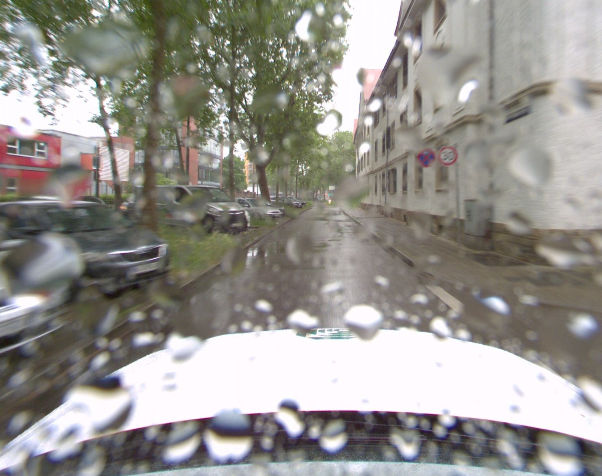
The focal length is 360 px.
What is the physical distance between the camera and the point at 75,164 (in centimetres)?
3908

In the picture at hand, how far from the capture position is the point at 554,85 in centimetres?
685

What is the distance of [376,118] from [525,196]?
81.5 feet

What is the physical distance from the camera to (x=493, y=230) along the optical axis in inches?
362

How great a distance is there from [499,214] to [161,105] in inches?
373

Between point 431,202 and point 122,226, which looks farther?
point 431,202

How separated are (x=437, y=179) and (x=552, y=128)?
6.03 m

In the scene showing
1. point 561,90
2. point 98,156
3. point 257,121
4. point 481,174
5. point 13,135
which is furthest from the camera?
point 98,156

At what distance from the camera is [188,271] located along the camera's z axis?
23.3 ft

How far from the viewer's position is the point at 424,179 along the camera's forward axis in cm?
1460

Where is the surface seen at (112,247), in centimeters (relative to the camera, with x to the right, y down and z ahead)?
(-279, 11, 558)

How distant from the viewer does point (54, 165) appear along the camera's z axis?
3588 centimetres

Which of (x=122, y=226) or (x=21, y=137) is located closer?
(x=122, y=226)

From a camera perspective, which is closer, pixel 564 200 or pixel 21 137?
pixel 564 200

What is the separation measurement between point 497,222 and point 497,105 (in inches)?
117

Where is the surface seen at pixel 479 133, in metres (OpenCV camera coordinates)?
(5.22, -2.99, 9.84)

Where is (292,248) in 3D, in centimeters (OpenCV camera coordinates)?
(-20, 26, 1020)

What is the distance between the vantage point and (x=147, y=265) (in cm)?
583

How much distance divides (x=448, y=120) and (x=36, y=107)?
1849cm

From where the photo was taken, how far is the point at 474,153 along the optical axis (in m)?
10.1

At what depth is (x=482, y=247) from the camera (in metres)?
9.20

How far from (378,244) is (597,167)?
225 inches

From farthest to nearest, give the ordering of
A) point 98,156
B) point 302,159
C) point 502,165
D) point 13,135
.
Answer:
point 302,159
point 98,156
point 13,135
point 502,165
